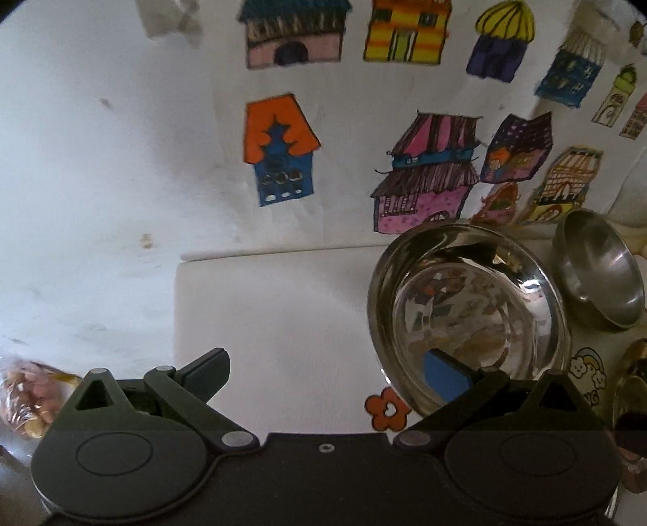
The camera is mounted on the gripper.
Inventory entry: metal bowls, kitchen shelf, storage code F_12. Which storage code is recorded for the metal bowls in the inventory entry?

F_12

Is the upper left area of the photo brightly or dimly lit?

Brightly lit

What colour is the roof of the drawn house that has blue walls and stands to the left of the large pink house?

Orange

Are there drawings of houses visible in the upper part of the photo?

Yes, several colourful drawings of houses are visible there.

The surface at (146, 302) from the surface at (237, 291), distance?

About 15.8 centimeters.

distance camera the shiny steel bowl @ (465, 308)

About 21.2 centimeters.

